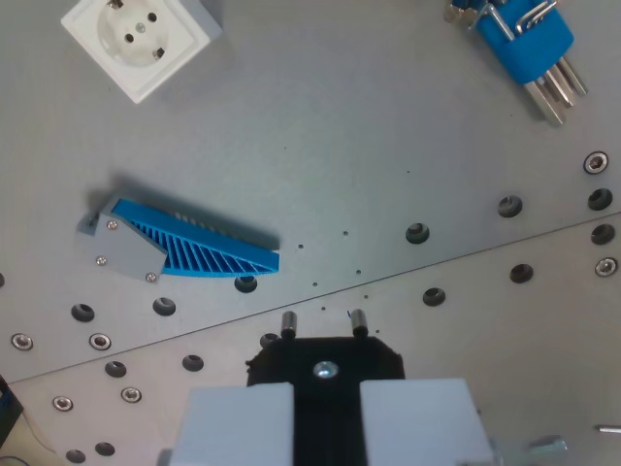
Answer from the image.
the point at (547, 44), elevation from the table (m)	0.022
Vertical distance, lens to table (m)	0.406
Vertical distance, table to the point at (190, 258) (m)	0.032
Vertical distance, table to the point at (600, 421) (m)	0.000
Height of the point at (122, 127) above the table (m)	0.000
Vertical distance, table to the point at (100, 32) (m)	0.049
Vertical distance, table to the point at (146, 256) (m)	0.041
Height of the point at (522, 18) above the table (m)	0.022
